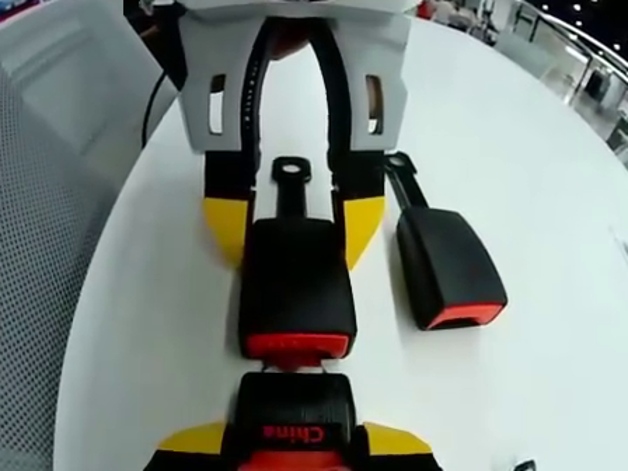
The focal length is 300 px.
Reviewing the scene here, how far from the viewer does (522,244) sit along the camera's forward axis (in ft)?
0.716

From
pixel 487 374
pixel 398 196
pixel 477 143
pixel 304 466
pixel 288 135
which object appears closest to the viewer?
pixel 304 466

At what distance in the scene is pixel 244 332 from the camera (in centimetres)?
12.3

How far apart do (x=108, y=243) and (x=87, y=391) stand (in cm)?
10.5

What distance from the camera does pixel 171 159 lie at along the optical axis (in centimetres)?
23.5

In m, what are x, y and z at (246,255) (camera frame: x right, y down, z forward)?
(-0.035, 0.010, 0.150)

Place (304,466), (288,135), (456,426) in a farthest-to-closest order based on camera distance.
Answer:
(288,135) → (456,426) → (304,466)

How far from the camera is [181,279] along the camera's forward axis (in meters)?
0.164

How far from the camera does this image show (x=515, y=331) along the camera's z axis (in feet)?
0.545

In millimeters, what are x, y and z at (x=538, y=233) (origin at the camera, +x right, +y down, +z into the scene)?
(222, -13, 233)

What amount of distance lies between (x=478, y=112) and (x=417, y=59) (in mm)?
211

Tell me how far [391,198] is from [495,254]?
0.312 feet

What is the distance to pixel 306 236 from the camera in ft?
0.520

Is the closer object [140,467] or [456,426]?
[140,467]

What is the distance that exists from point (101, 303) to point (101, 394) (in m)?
0.058

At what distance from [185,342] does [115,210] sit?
0.418 ft

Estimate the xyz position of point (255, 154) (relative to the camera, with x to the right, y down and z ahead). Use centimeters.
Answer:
(-2.5, -3.7, 13.0)

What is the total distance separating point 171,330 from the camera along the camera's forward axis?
144 millimetres

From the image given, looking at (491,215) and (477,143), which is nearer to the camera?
(491,215)

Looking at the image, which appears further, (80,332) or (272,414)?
(80,332)

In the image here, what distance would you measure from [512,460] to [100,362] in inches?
10.06

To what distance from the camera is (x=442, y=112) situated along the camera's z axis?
0.348 m

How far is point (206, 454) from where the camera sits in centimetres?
6.7
